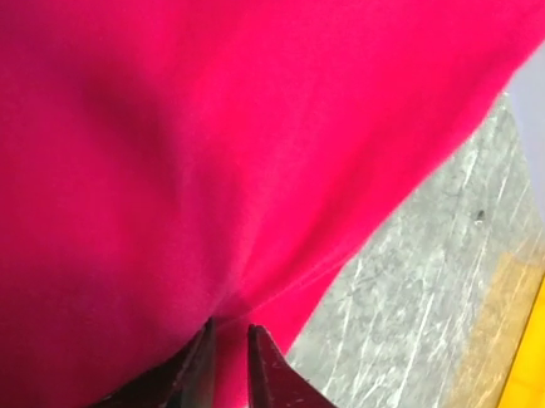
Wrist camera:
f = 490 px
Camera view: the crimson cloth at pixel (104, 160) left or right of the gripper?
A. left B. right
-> A
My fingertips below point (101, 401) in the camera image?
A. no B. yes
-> A
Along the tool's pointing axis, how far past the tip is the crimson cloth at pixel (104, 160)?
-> 0.6 centimeters
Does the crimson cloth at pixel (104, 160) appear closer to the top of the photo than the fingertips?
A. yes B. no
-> A
